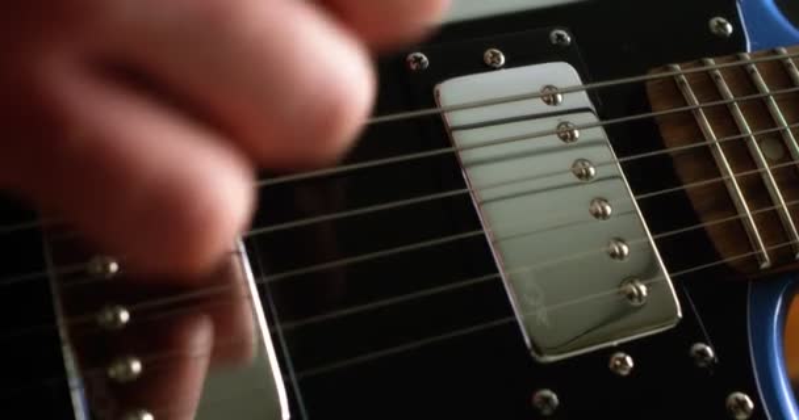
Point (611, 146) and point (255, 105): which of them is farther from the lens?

point (611, 146)

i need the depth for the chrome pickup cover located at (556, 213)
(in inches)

about 12.1in

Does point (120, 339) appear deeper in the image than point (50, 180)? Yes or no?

yes

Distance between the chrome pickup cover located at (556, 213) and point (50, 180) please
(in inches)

about 6.0in

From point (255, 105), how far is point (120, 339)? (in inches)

about 3.6in

